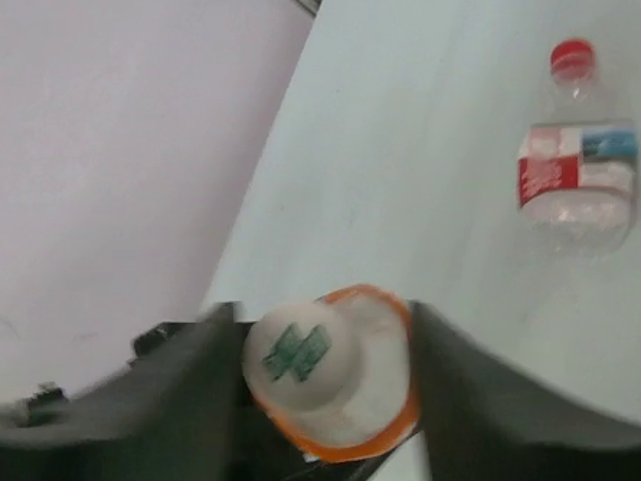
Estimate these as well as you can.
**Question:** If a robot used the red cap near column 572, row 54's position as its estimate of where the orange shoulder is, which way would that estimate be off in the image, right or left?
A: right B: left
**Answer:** A

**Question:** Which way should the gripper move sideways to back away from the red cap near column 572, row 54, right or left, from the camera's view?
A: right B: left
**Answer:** B

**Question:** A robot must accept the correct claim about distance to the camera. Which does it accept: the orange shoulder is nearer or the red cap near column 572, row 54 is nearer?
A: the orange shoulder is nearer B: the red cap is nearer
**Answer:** A

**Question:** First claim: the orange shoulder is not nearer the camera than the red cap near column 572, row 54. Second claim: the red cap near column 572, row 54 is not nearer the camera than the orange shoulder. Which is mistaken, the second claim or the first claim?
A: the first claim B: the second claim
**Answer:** A

